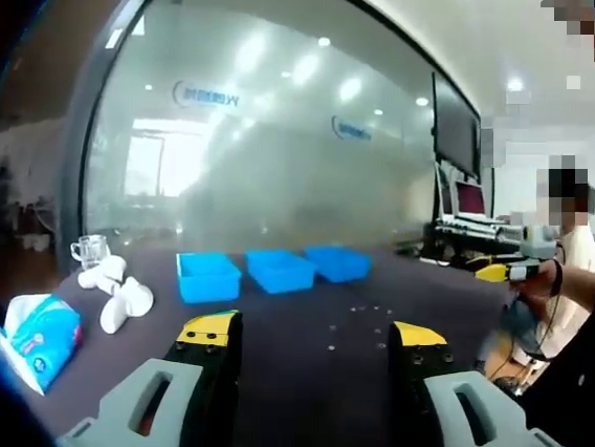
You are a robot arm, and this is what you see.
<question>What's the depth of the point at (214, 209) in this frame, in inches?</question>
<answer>27.6 in</answer>
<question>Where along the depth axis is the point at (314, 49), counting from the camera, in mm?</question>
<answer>774 mm</answer>
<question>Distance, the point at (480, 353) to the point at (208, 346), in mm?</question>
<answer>340 mm</answer>
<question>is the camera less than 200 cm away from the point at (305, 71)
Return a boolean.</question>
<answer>true</answer>
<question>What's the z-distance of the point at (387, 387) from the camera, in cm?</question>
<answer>17.7 cm</answer>
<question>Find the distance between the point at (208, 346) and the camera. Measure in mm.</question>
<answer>74 mm</answer>
